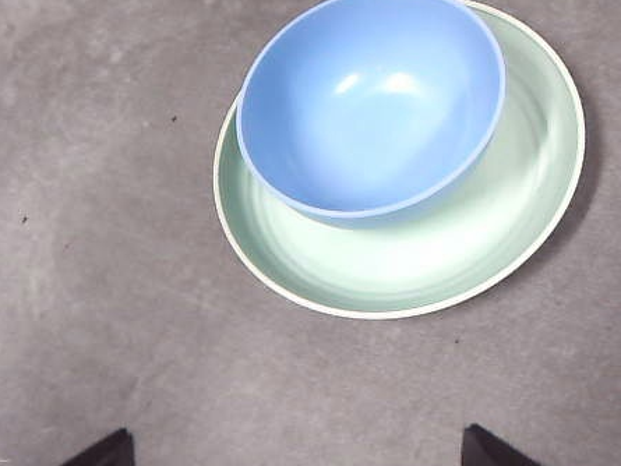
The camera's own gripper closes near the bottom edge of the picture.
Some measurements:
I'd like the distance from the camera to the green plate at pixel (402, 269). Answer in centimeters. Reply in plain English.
The distance between the lens and the green plate is 34.1 cm.
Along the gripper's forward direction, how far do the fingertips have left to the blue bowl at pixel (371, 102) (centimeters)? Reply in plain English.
The approach-axis offset between the TCP and the blue bowl is 30.1 cm.
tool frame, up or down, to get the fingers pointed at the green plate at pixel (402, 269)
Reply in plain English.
In the gripper's frame, the vertical direction toward the green plate at pixel (402, 269) is down.
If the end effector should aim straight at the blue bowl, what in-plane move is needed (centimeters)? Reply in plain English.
For a straight-on approach to the blue bowl, shift the end effector 4.6 cm to the right and 4.3 cm up.
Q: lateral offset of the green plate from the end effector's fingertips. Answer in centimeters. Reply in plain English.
To be in line with the green plate, the fingertips should slide 5.7 cm to the right.
